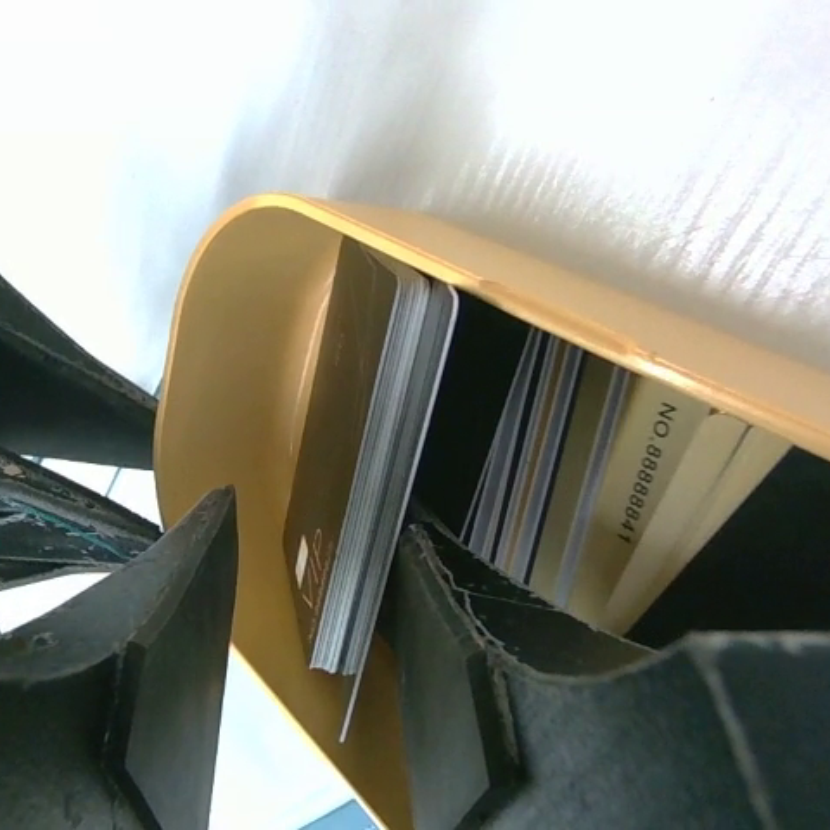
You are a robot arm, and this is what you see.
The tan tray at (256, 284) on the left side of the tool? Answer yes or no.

Yes

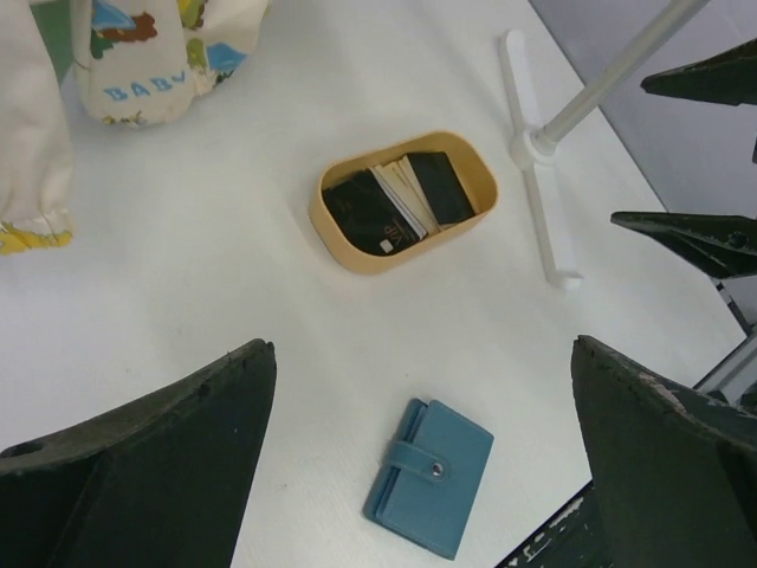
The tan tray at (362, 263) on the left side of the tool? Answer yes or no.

Yes

